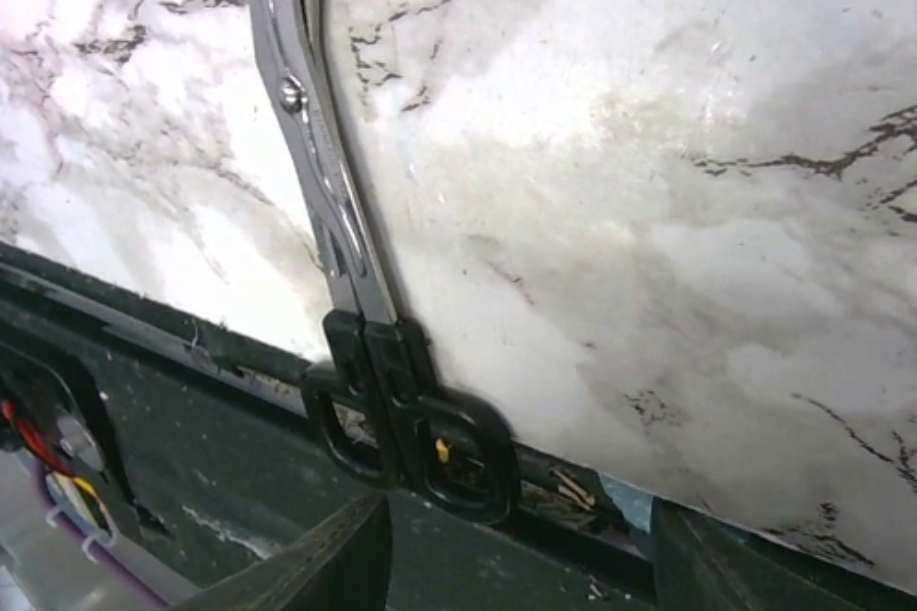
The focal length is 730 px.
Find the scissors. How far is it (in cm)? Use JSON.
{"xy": [379, 373], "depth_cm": 15.2}
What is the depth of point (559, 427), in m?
0.14
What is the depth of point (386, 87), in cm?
11.8
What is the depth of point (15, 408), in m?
0.31
